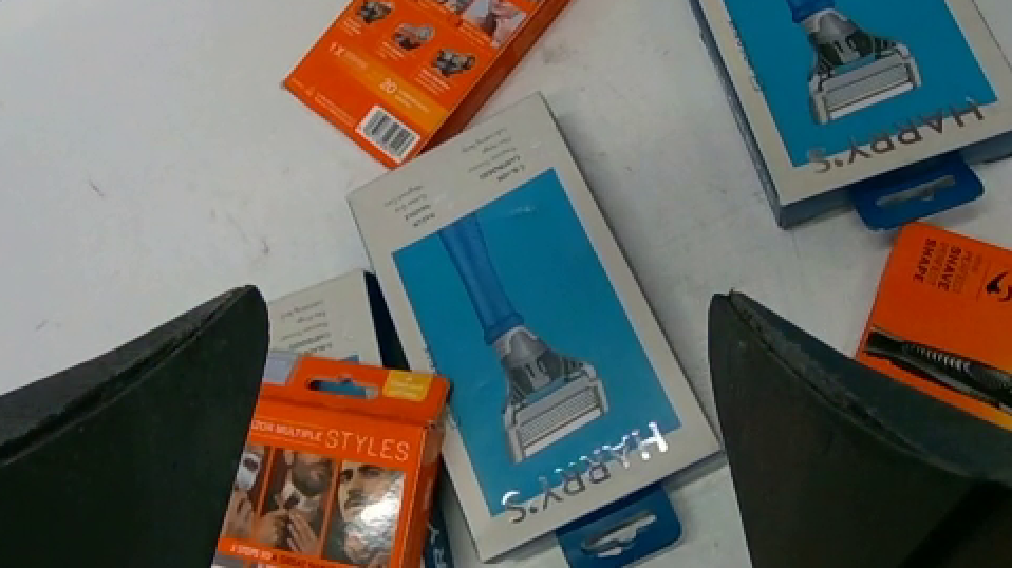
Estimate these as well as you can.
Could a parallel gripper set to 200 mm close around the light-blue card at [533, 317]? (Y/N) Y.
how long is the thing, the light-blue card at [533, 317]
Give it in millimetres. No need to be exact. About 188 mm.
